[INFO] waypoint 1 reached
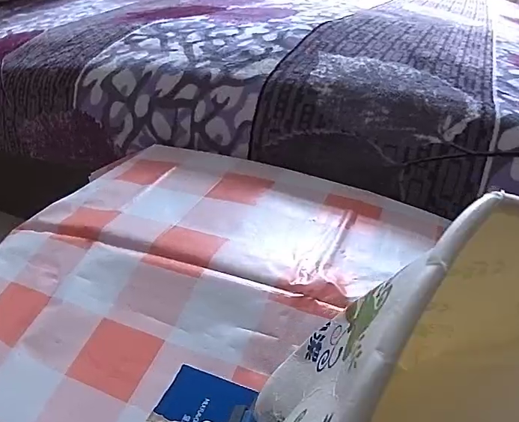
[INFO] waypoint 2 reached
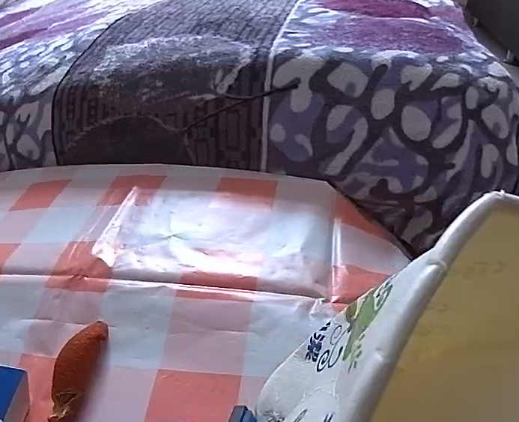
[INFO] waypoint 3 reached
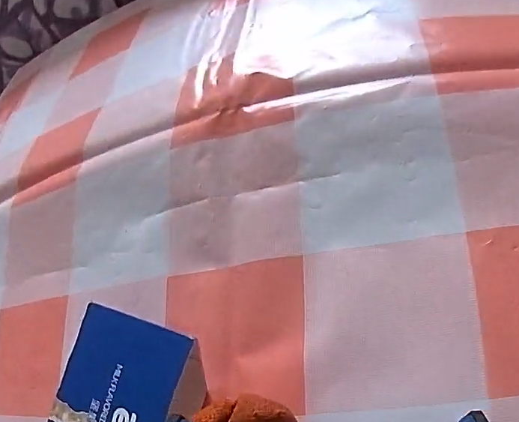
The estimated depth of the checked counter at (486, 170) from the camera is 14.6 cm.
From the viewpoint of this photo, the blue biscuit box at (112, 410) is 14.0 cm away.
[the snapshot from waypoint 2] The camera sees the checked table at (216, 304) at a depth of 31.8 cm.
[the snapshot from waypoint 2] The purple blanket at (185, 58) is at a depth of 49.9 cm.
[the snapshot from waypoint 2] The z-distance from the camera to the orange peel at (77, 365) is 27.0 cm.
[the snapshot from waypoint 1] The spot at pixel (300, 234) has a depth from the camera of 40.2 cm.
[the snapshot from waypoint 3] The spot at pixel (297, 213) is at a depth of 16.7 cm.
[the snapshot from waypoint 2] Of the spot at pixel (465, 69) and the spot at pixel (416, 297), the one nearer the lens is the spot at pixel (416, 297).
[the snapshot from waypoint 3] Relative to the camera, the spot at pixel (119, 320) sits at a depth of 15.7 cm.
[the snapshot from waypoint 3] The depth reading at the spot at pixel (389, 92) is 17.4 cm.
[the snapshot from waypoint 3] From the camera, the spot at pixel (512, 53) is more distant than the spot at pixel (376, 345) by 3.2 cm.
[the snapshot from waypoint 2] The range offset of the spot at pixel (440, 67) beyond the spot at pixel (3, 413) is 21.5 cm.
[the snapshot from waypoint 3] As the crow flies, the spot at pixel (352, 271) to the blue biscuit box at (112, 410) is 9.4 cm.
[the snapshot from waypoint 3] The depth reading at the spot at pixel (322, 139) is 17.6 cm.
